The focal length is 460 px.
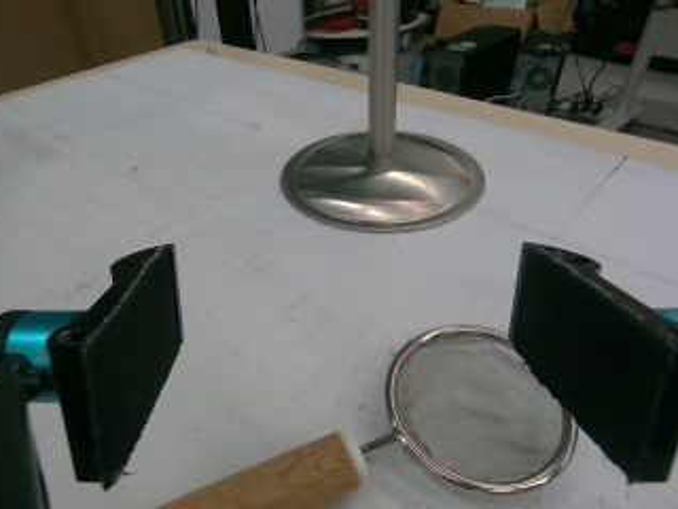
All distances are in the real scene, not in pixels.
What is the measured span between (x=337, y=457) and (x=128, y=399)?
0.325 ft

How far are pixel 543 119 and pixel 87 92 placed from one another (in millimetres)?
500

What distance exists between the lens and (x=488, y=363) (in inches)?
8.28

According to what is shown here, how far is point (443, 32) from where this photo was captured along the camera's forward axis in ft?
8.257

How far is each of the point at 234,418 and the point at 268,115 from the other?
13.00 inches

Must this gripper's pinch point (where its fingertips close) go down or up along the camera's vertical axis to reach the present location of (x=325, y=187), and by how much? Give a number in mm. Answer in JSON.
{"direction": "up", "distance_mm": 55}

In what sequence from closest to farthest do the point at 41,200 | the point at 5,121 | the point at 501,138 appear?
the point at 41,200 < the point at 501,138 < the point at 5,121

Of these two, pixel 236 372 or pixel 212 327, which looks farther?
pixel 212 327

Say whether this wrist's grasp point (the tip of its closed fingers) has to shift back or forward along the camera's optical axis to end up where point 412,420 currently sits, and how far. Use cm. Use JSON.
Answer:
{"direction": "forward", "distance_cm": 7.5}

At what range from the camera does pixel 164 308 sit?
9.0cm

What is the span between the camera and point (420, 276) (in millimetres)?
258

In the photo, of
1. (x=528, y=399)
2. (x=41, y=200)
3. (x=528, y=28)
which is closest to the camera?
(x=528, y=399)

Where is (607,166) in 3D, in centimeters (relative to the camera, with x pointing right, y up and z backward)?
(18.9, 6.2, -34.3)

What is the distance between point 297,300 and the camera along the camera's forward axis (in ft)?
0.803

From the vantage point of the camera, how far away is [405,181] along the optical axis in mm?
318

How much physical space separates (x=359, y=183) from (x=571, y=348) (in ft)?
0.795

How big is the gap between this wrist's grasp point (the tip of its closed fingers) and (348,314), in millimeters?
126

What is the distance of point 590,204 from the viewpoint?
0.306 m

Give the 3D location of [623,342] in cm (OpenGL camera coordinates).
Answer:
(4.5, -1.4, -7.7)

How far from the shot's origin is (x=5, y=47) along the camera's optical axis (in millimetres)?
1489

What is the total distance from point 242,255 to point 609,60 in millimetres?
2832

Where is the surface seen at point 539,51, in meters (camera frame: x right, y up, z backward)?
(0.655, 0.668, -1.576)

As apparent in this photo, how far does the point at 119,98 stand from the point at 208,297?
1.238ft

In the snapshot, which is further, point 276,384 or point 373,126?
point 373,126

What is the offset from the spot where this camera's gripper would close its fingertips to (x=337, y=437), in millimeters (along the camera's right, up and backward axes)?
(1, -55, -48)

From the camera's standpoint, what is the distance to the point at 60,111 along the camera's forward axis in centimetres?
48.3

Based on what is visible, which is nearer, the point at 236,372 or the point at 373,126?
the point at 236,372
